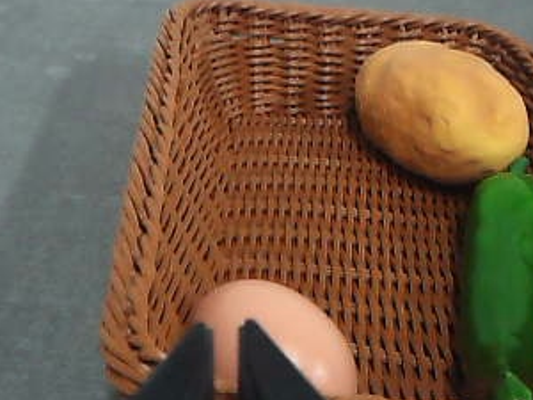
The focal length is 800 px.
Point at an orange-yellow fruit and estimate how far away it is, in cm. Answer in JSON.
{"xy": [439, 111], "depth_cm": 36.1}
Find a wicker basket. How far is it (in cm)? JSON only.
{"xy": [258, 182], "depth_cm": 38.6}
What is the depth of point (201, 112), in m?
0.386
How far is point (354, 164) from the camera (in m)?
0.408
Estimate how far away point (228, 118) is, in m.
0.426
